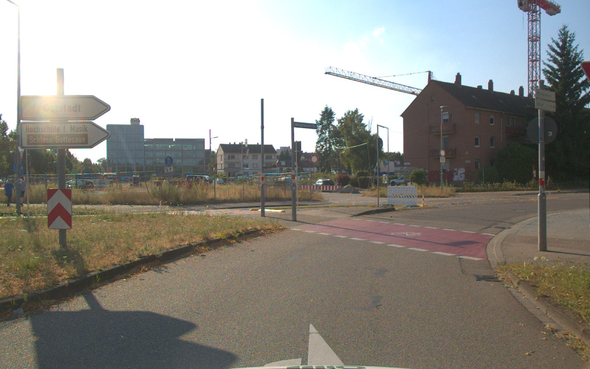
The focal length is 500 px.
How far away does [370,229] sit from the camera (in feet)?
47.3

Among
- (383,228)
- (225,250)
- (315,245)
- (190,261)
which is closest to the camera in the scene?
(190,261)

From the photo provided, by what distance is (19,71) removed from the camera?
24.1 m

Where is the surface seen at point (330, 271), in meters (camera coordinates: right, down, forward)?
(0.50, 1.40, 8.12)

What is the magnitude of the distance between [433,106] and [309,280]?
192 feet

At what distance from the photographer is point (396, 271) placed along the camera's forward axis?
26.9 feet

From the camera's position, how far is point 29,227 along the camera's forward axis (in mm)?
14294

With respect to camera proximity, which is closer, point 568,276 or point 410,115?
point 568,276

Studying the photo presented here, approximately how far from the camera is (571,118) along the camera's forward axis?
59481 millimetres

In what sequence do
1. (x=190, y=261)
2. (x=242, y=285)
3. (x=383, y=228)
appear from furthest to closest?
(x=383, y=228) > (x=190, y=261) > (x=242, y=285)

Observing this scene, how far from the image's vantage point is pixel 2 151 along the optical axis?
247 ft

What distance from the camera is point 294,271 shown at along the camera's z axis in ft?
26.9

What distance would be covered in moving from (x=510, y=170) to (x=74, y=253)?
189ft

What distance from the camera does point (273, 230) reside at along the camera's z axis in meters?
14.2

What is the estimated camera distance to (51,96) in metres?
9.75

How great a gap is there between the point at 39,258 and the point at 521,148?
59.4 m

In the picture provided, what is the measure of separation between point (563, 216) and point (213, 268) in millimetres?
14959

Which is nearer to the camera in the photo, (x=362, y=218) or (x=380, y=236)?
(x=380, y=236)

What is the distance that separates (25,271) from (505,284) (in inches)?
269

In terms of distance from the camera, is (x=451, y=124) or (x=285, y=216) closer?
(x=285, y=216)

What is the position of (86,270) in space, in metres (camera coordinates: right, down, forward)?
(-3.18, 1.26, 7.41)

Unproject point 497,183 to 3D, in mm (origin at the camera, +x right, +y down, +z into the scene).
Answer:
(19509, 212, 48826)

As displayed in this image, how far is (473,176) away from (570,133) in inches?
510
